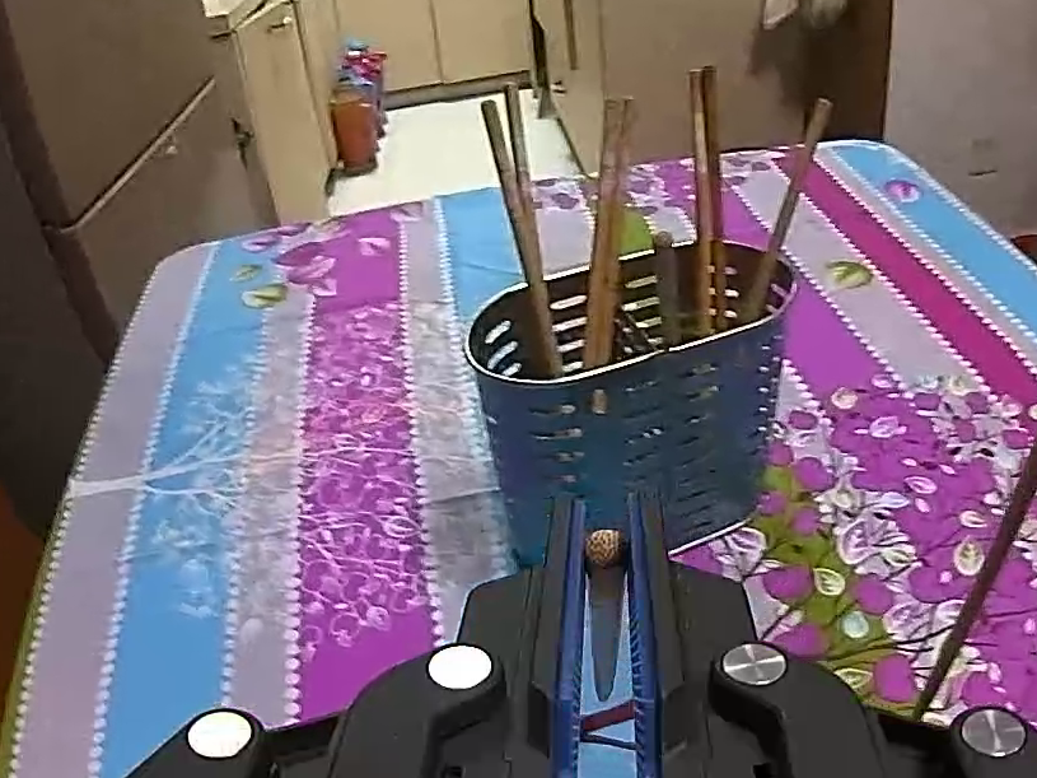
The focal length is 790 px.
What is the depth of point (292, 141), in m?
1.986
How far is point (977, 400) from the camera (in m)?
0.479
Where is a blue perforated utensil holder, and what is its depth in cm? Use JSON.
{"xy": [669, 418], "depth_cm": 34.1}
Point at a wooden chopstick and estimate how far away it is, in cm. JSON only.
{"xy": [762, 269], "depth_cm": 37.1}
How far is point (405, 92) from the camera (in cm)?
315.4
